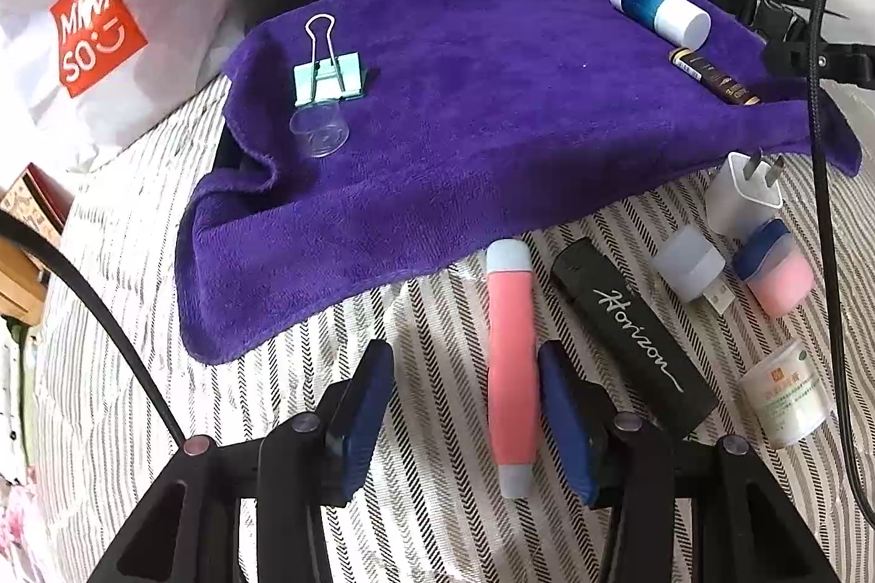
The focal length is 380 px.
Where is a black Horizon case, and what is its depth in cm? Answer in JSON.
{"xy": [629, 336], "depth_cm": 11.4}
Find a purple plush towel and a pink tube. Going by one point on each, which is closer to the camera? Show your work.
Purple plush towel: pixel (469, 120), depth ~ 17.8 cm
Pink tube: pixel (511, 354), depth ~ 11.4 cm
Depths: 11.4 < 17.8
Closer: pink tube
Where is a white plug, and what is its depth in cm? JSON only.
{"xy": [745, 194], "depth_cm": 12.0}
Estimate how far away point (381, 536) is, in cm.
9.7
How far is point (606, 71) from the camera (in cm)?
19.3
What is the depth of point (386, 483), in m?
0.107
